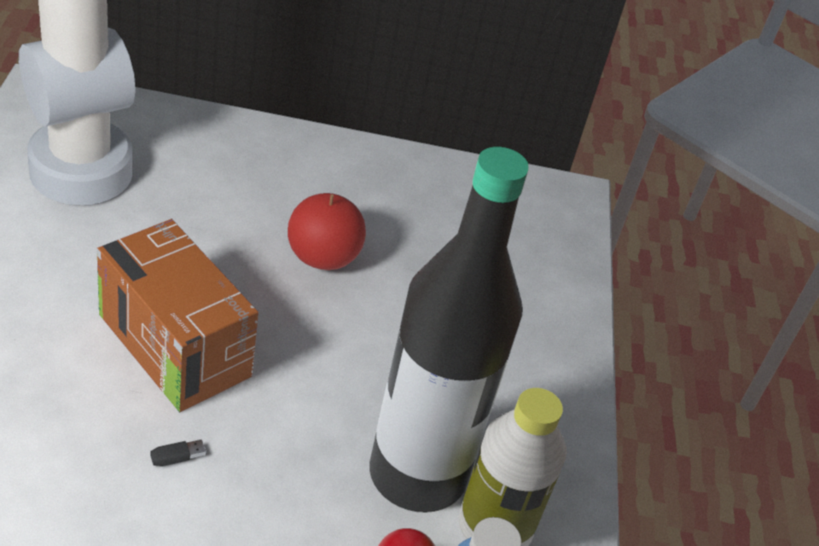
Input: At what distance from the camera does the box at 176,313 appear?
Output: 0.863 meters
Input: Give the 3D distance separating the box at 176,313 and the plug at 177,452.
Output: 0.101 meters
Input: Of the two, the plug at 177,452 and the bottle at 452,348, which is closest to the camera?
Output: the bottle
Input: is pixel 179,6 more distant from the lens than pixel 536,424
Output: yes
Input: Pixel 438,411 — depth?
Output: 0.784 meters
